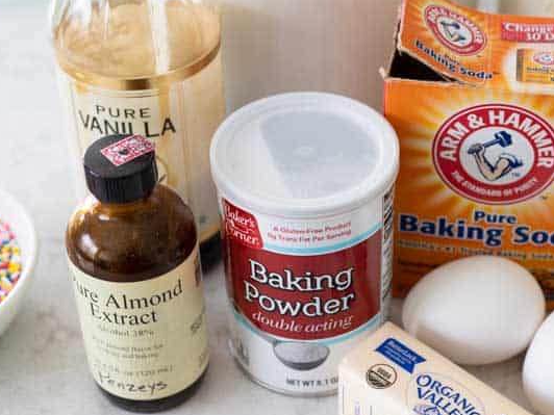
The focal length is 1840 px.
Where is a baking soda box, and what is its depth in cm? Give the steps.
Location: (502, 138)
Endpoints: (489, 14), (552, 306)
Size in the image = √((552 − 489)² + (306 − 14)²) = 299 px
Physical size ≈ 11.4 cm
Distance from the camera = focal length × physical size ÷ size in the image = 1840 × 11.4 ÷ 299 = 70.2 cm
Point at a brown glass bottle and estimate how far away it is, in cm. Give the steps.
Location: (137, 280)
Endpoints: (118, 135), (155, 409)
Size in the image = √((155 − 118)² + (409 − 135)²) = 276 px
Physical size ≈ 9.9 cm
Distance from the camera = focal length × physical size ÷ size in the image = 1840 × 9.9 ÷ 276 = 66.0 cm
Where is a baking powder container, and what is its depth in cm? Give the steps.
Location: (303, 233)
Endpoints: (299, 393), (308, 92)
Size in the image = √((308 − 299)² + (393 − 92)²) = 301 px
Physical size ≈ 11.2 cm
Distance from the camera = focal length × physical size ÷ size in the image = 1840 × 11.2 ÷ 301 = 68.5 cm
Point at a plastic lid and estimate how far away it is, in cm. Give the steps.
Location: (303, 155)
Endpoints: (211, 158), (396, 151)
Size in the image = √((396 − 211)² + (158 − 151)²) = 185 px
Physical size ≈ 6.9 cm
Distance from the camera = focal length × physical size ÷ size in the image = 1840 × 6.9 ÷ 185 = 68.6 cm
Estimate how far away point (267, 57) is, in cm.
74.6
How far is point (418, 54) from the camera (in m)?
0.68
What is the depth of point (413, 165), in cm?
70.9
